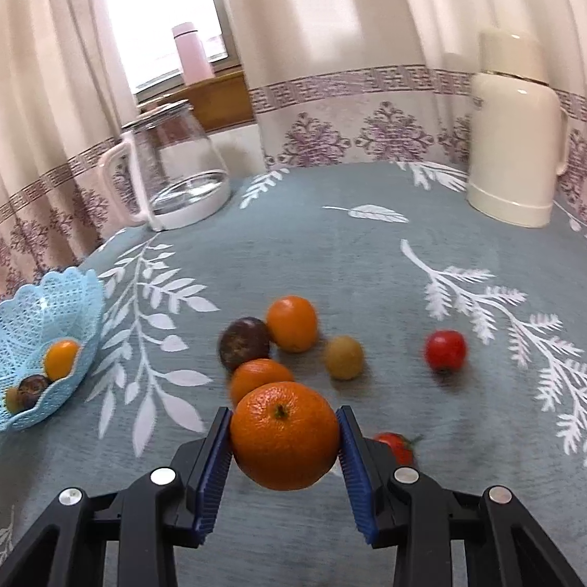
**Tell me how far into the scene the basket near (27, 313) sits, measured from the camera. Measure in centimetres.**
30.2 centimetres

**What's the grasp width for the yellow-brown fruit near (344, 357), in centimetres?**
2.6 centimetres

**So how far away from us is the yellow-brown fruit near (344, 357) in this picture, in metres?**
0.196 metres

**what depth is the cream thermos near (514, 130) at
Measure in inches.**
9.1 inches

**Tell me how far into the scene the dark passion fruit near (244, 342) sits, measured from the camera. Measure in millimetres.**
213 millimetres

